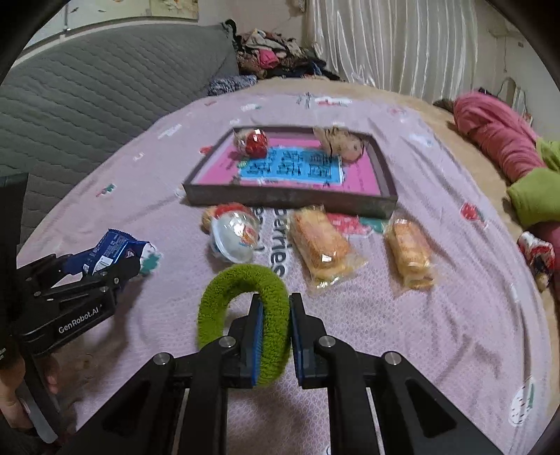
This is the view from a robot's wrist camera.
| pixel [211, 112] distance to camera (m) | 0.604 |
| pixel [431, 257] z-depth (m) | 0.176 |
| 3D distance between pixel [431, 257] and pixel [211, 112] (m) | 0.733 |
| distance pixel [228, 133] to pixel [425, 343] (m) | 0.487 |
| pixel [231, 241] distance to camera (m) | 0.199 |
